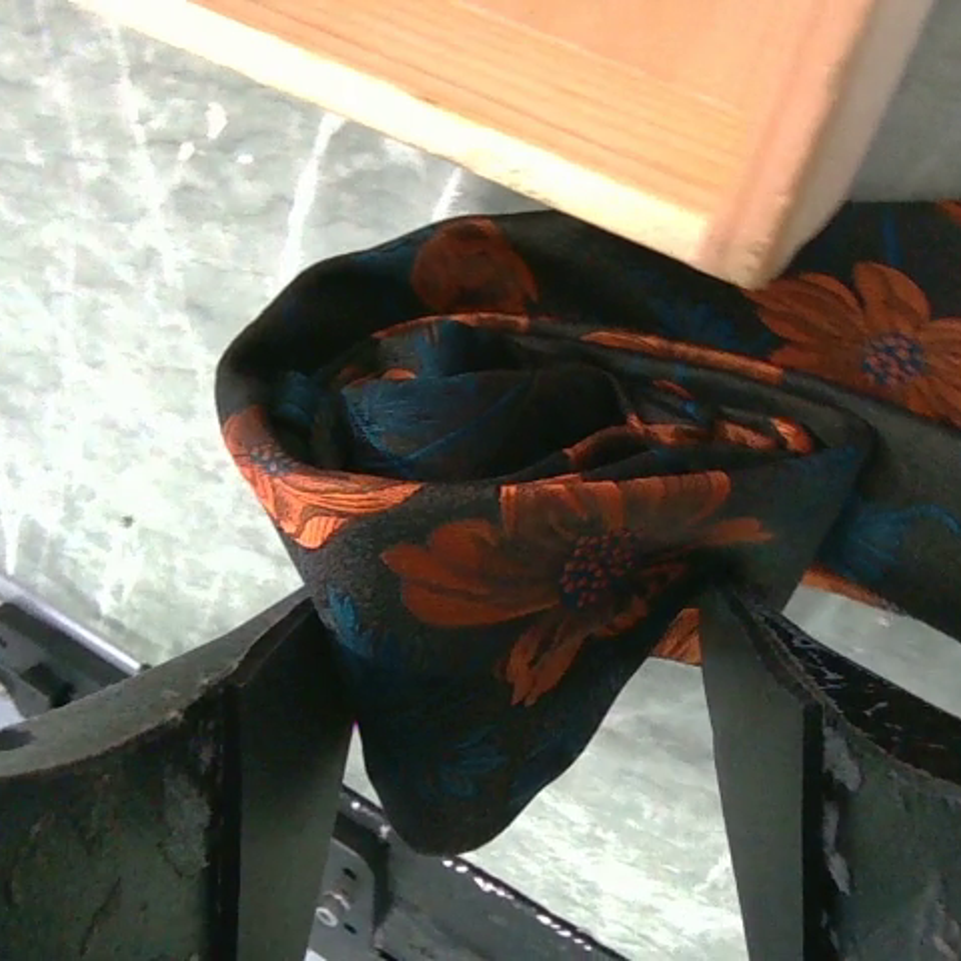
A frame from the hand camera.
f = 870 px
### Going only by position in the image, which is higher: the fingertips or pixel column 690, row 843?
the fingertips

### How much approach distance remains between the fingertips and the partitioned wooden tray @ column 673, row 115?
3.3 cm

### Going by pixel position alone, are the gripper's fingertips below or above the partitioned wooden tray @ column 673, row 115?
below

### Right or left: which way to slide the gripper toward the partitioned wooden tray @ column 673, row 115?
right

